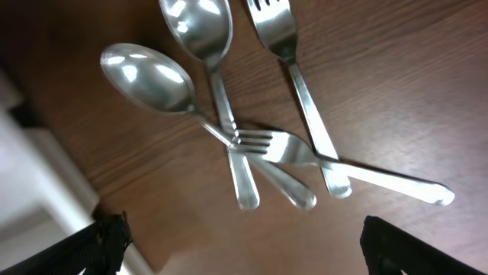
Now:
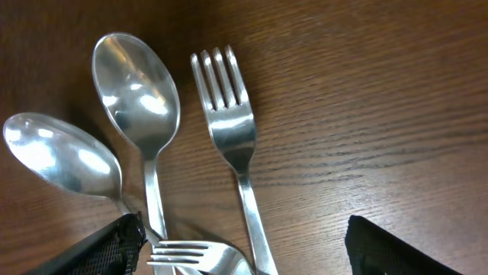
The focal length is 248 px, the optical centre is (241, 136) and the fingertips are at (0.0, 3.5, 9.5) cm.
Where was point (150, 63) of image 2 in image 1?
out of view
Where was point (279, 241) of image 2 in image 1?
[332, 121]
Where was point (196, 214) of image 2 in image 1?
[258, 112]
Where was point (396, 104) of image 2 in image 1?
out of view
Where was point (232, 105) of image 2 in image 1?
[272, 2]
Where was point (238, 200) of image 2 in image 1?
[291, 90]
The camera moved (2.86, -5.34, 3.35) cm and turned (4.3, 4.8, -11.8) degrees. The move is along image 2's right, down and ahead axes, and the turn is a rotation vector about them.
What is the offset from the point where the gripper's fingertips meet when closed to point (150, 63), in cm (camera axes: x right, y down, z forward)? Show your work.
Match in image 1: out of view, so can't triangulate
Estimated depth ≈ 12.0 cm
Right of the camera = (x - centre x) · depth / focal length = (150 - 241) · 12.0 / 248 = -4.4 cm
Down from the camera = (y - centre y) · depth / focal length = (63 - 136) · 12.0 / 248 = -3.5 cm
Offset = (right, down, depth) - fingertips = (-4.4, -3.5, 12.0) - (0.0, 3.5, 9.5) = (-4.4, -7.0, 2.5) cm
Between the fingers? no
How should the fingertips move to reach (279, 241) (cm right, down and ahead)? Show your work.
Match in image 1: (332, 121)
Lens distortion: small
Without the rotation = (332, 121) rotated by (-4.3, -4.8, 11.8) degrees = (309, 156)
Disparity in y = 156 - 241 = -85 px
Pixels from centre = 156 - 136 = 20 px
Depth = (focal length · move down - pixels from centre · move ahead) / disparity = (248 · (-5.34) - 20 · 3.35) / (-85) = (-1324.32 - 67) / (-85) = -1391.32 / (-85) = 16.4 cm
Right of the camera = (x - centre x) · depth / focal length = (279 - 241) · 16.4 / 248 = 2.5 cm
Down from the camera = (y - centre y) · depth / focal length = (241 - 136) · 16.4 / 248 = 6.9 cm
Offset = (right, down, depth) - fingertips = (2.5, 6.9, 16.4) - (0.0, 3.5, 9.5) = (2.5, 3.4, 6.9) cm
Between the fingers? no
